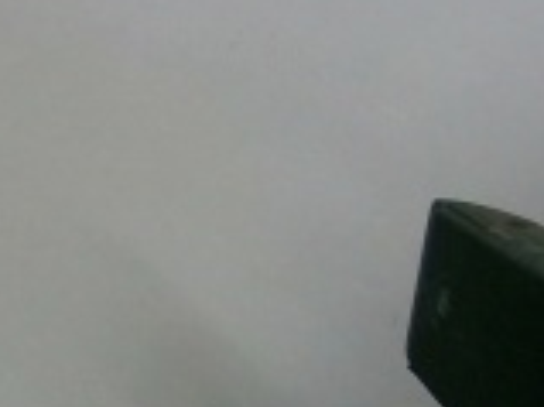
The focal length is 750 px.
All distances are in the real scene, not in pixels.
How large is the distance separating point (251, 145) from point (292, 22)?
4.9cm

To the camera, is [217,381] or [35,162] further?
[35,162]

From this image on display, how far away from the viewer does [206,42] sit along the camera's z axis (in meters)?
0.225

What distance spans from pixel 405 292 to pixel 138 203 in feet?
0.219

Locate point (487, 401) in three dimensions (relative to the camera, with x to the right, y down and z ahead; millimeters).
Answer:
(25, 24, 97)

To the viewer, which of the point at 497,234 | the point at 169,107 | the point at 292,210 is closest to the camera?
the point at 497,234

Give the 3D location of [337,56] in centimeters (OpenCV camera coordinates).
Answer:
(1.6, -4.0, 21.9)

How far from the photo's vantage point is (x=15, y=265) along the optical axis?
17.7cm

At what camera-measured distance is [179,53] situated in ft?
0.733

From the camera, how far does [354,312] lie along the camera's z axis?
0.549 ft

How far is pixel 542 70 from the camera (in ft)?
0.697

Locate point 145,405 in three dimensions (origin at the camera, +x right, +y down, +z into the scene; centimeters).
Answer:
(-2.6, 4.3, 15.4)

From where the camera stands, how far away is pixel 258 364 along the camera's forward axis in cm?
16.0

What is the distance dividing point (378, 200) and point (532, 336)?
9.9 cm

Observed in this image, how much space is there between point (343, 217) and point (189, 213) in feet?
0.119

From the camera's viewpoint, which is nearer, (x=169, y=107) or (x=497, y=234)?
(x=497, y=234)

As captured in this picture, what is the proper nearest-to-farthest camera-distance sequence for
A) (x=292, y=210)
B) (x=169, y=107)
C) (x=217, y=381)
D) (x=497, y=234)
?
(x=497, y=234) < (x=217, y=381) < (x=292, y=210) < (x=169, y=107)

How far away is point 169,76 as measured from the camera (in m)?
0.217

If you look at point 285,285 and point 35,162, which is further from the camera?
point 35,162

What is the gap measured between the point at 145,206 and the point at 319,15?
3.26 inches

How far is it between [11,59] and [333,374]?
0.140m

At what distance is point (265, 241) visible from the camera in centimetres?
18.0

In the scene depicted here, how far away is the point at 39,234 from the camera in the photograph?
0.598ft
